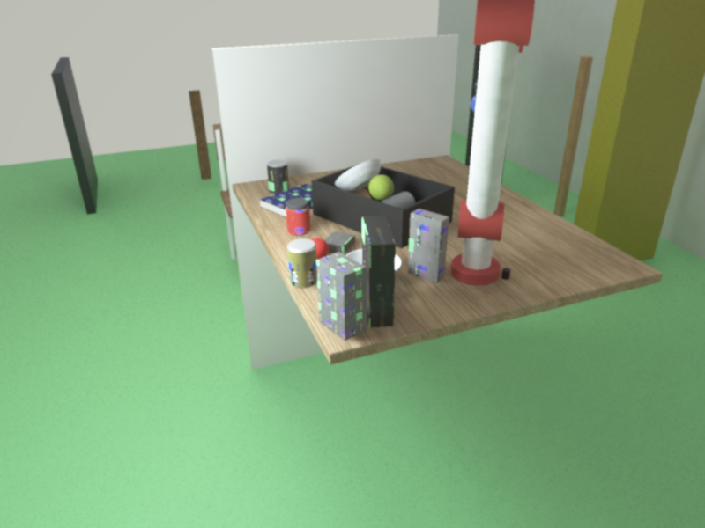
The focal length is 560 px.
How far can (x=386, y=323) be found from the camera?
1.28 m

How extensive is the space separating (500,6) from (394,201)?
75.3 cm

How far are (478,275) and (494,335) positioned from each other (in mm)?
1441

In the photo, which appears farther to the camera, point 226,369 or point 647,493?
point 226,369

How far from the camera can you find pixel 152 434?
2.21 m

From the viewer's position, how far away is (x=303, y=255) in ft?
4.57

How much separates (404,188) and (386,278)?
72.2 centimetres

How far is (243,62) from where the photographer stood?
6.438 feet

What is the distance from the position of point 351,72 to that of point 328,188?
606 mm

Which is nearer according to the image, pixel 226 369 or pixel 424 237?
pixel 424 237

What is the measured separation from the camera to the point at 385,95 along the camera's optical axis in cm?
220.9

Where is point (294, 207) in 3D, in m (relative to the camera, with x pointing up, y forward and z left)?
(0.171, 1.675, 0.173)

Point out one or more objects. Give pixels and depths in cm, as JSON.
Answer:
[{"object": "jar", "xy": [298, 216], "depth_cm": 168.7}, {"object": "box", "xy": [342, 295], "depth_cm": 118.6}, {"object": "can", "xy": [302, 263], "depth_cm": 140.4}]

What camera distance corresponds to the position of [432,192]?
5.918 feet

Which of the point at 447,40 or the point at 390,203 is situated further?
the point at 447,40

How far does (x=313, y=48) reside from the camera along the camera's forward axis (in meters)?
2.03

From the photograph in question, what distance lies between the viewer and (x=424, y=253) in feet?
4.74

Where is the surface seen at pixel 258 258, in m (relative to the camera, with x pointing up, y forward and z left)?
(0.024, 2.323, 0.391)
